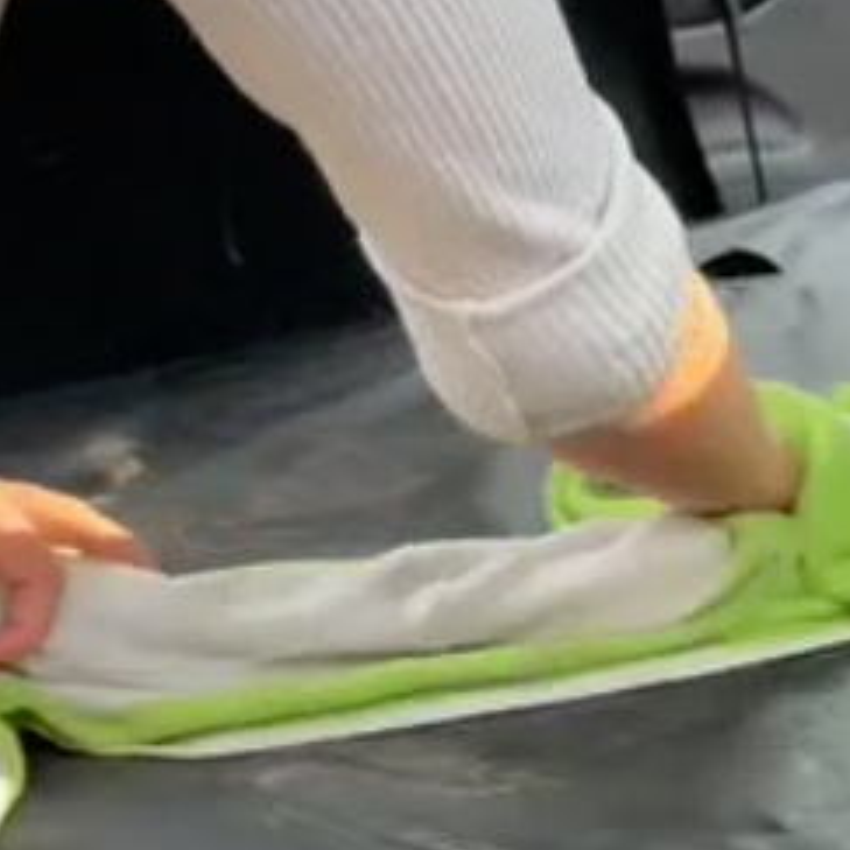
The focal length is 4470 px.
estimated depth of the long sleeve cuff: 1.63 metres.
